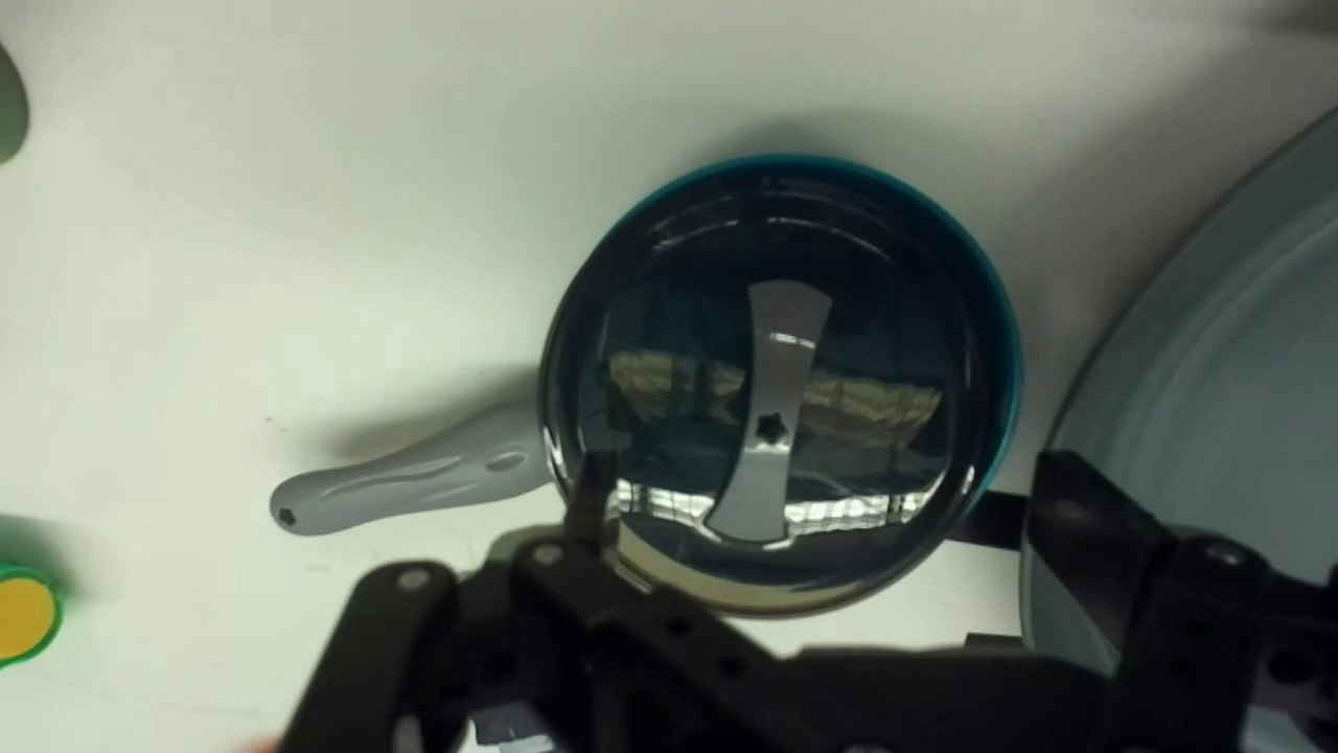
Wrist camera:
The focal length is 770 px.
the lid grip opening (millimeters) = 110
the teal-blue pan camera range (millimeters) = 178
